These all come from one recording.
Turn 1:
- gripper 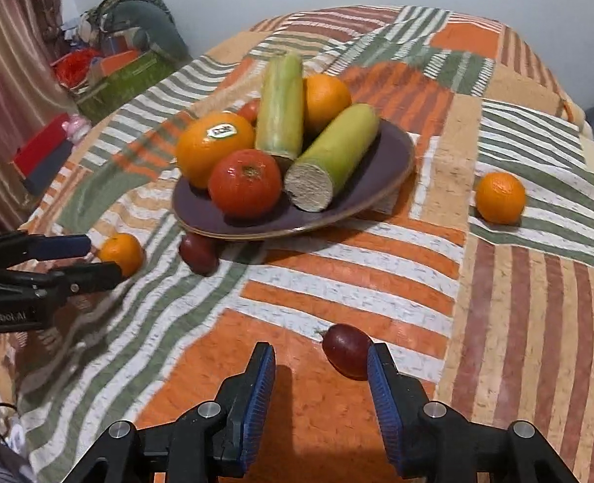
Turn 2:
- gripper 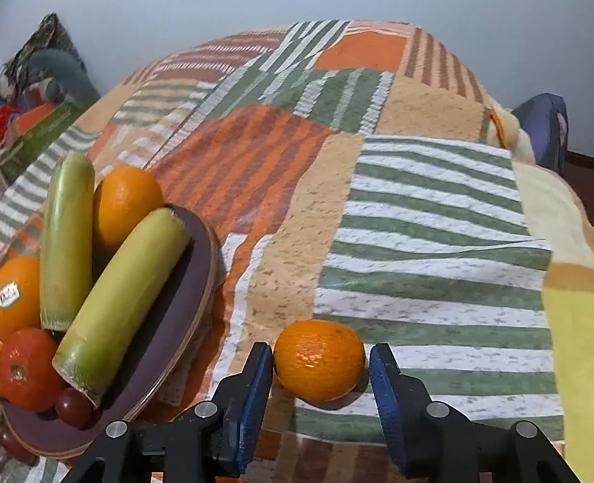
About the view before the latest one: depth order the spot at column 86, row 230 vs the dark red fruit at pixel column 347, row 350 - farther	spot at column 86, row 230
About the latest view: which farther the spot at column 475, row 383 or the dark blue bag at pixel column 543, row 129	dark blue bag at pixel column 543, row 129
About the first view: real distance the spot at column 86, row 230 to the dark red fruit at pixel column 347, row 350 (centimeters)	27.1
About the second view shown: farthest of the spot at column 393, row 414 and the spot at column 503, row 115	spot at column 503, row 115
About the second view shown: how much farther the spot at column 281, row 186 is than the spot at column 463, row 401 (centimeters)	10.2
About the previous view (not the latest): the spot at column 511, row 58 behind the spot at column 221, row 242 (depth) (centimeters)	15.9
